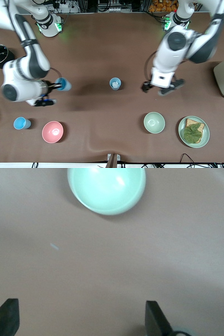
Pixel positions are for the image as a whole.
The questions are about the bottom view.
Relative to the end effector, the green bowl at (106, 176) falls on the right.
For the fingertips to be even with the green bowl at (106, 176), the arm must advance 10.9 inches.
In the gripper's frame, the green bowl at (106, 176) sits relative to its pointing line, up or down, at 5.8 inches up.
